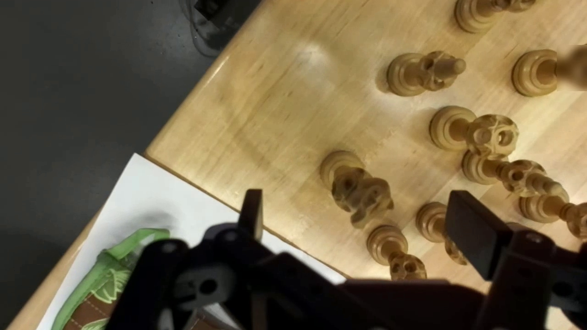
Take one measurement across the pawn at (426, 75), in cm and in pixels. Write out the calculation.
Real size ≈ 1.8 cm
Opposite edges: (425, 55), (428, 90)
Size in the image = √((428 − 425)² + (90 − 55)²) = 35 px
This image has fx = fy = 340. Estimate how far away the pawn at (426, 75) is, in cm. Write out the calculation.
Distance = focal length × real size ÷ size in the image = 340 × 1.8 ÷ 35 = 17.5 cm
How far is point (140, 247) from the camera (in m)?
0.24
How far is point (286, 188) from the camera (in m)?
0.24
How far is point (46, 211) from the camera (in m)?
1.29
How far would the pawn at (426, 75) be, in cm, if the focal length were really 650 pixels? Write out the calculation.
Distance = focal length × real size ÷ size in the image = 650 × 1.8 ÷ 35 = 33.4 cm
